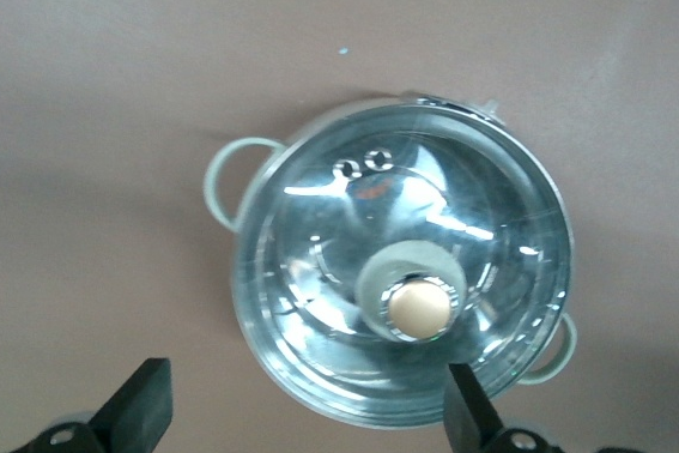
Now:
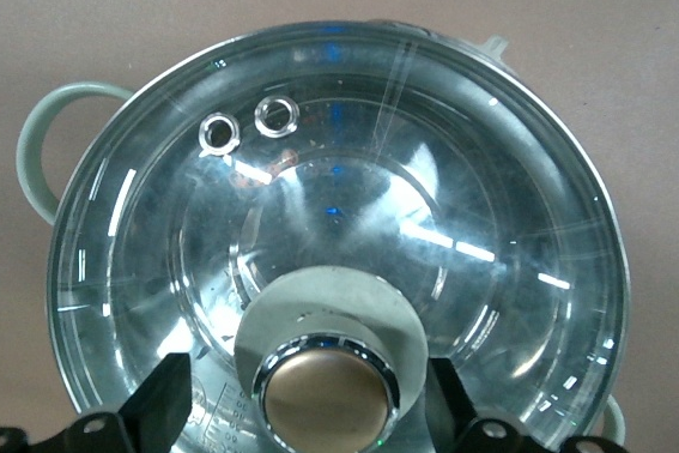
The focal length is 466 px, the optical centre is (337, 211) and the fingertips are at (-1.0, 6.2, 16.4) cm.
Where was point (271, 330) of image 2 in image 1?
[381, 277]
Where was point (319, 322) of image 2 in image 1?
[411, 269]
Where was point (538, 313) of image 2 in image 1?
[521, 269]
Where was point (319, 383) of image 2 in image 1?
[419, 298]
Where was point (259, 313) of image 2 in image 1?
[375, 268]
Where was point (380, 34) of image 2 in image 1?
[419, 108]
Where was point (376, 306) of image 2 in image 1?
[437, 260]
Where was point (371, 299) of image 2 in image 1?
[434, 257]
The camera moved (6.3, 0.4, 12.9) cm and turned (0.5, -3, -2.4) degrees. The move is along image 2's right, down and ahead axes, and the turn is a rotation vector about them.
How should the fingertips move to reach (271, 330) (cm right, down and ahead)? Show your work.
In image 1: (381, 277)
Lens distortion: small
With the camera's turn undone = (381, 277) rotated by (-0.5, 3, 2.4) degrees = (403, 284)
Parallax in x = 403 - 271 = 132 px
Pixels from centre = 403 - 337 = 66 px
Depth = (focal length * move right - pixels from centre * move ahead) / parallax = (466 * 6.3 - 66 * 12.9) / 132 = (2935.8 - 851.4) / 132 = 2084.4 / 132 = 15.8 cm
Right of the camera = (x - centre x) * depth / focal length = (271 - 337) * 15.8 / 466 = -2.2 cm
Down from the camera = (y - centre y) * depth / focal length = (330 - 211) * 15.8 / 466 = 4.0 cm
Offset = (right, down, depth) - fingertips = (-2.2, 4.0, 15.8) - (-1.0, 6.2, 16.4) = (-1.2, -2.2, -0.6) cm
Would closing now pinch that exact spot? no
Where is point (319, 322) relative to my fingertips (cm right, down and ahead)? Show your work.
In image 1: (411, 269)
Lens distortion: small
With the camera's turn undone = (411, 269) rotated by (-0.5, 3, 2.4) degrees = (434, 277)
Parallax in x = 434 - 319 = 115 px
Pixels from centre = 434 - 337 = 97 px
Depth = (focal length * move right - pixels from centre * move ahead) / parallax = (466 * 6.3 - 97 * 12.9) / 115 = (2935.8 - 1251.3) / 115 = 1684.5 / 115 = 14.6 cm
Right of the camera = (x - centre x) * depth / focal length = (319 - 337) * 14.6 / 466 = -0.6 cm
Down from the camera = (y - centre y) * depth / focal length = (322 - 211) * 14.6 / 466 = 3.5 cm
Offset = (right, down, depth) - fingertips = (-0.6, 3.5, 14.6) - (-1.0, 6.2, 16.4) = (0.4, -2.7, -1.8) cm
Would closing now pinch that exact spot? no
